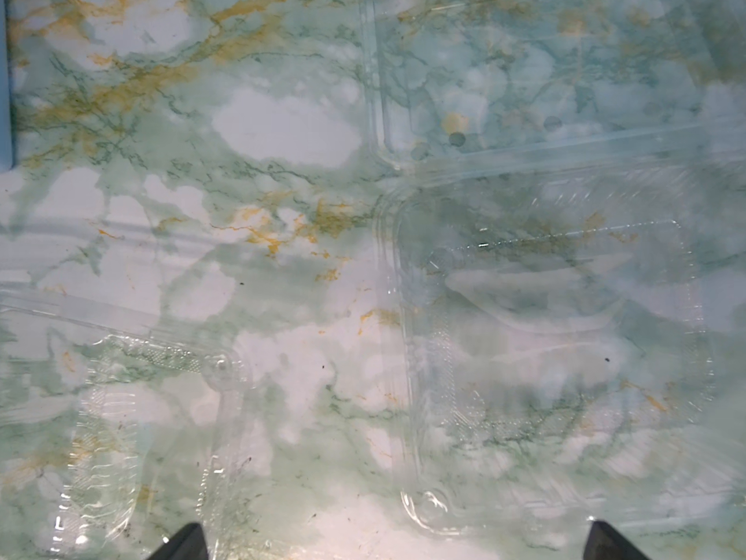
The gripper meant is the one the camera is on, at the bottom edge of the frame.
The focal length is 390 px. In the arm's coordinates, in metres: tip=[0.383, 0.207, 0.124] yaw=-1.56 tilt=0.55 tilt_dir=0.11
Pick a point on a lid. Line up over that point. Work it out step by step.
Lid: at (535, 72)
Going straight down, the gripper lands at: (398, 445)
Offset right in the picture ≈ 0.073 m
Offset up in the picture ≈ 0.188 m
Picture right, in the arm's axes = (cos(yaw), sin(yaw)) = (cos(-1.56), sin(-1.56)) = (0.011, -1.000)
Picture up, in the arm's axes = (-sin(yaw), cos(yaw)) = (1.000, 0.011)
Move = offset right * picture right + offset up * picture up = 0.073 * (0.011, -1.000) + 0.188 * (1.000, 0.011) = (0.189, -0.071) m
Target = tip + move = (0.383, 0.207) + (0.189, -0.071) = (0.572, 0.136) m
Distance to move = sqrt(0.189^2 + (-0.071)^2) = 0.202 m
Lined up already (within 0.02 m)? 0.202 >= 0.02, so no
